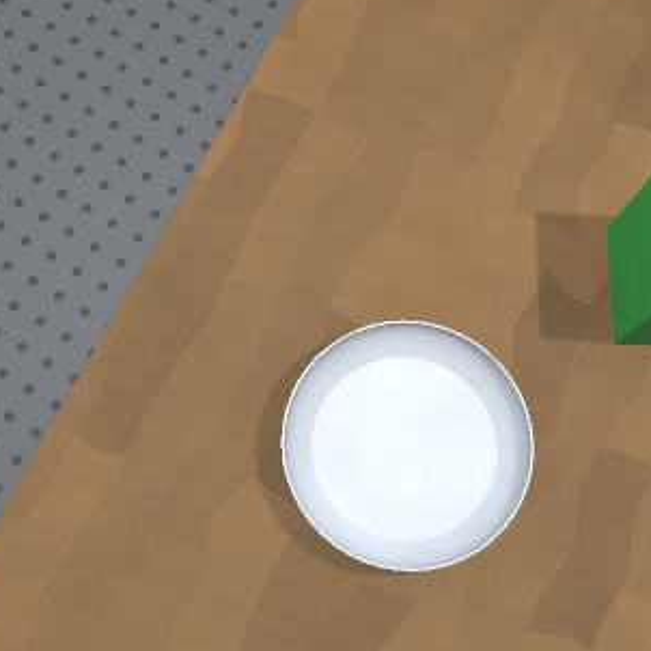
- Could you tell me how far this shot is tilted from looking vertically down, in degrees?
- ~18°
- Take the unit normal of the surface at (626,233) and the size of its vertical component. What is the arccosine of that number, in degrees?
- ~90°
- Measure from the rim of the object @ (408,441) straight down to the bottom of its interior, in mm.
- ~14 millimeters
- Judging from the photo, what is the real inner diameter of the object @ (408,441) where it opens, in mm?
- ~113 millimeters
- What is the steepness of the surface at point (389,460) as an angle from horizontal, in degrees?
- ~0°
